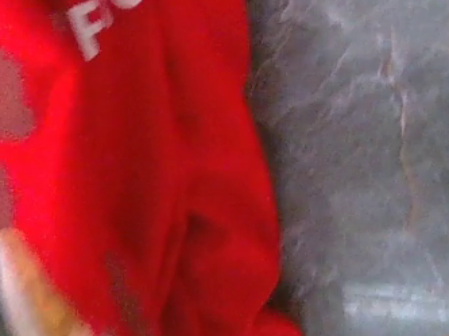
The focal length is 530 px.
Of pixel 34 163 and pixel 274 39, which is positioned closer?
pixel 34 163

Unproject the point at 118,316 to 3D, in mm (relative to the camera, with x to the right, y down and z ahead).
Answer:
(-19, 26, 92)

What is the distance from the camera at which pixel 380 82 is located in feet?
0.35

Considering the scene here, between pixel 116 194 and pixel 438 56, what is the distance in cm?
6.5

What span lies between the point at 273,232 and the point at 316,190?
0.046 ft

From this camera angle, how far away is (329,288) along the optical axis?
0.13 meters

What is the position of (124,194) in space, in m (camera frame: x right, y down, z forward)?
(-0.018, 0.005, 0.094)

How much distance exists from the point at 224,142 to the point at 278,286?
48mm

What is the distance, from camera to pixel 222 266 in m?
0.11

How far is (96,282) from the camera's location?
0.293 feet

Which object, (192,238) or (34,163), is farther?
(192,238)

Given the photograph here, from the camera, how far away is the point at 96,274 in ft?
0.29

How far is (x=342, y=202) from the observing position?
0.391 feet

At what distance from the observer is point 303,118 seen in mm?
117

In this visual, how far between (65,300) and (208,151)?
0.127 ft

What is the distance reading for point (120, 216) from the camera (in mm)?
94
